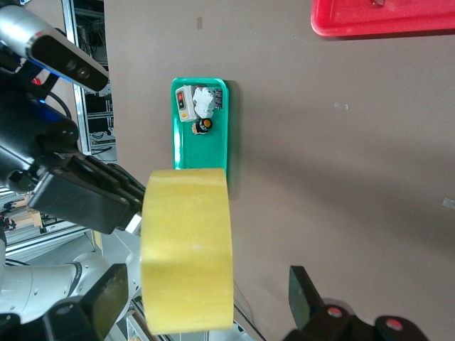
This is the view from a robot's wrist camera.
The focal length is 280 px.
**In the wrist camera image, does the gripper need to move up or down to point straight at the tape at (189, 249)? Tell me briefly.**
Should be up.

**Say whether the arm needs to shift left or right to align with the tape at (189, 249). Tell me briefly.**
It's left for the tape at (189, 249).

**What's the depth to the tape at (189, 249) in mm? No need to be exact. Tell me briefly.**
Its depth is about 152 millimeters.

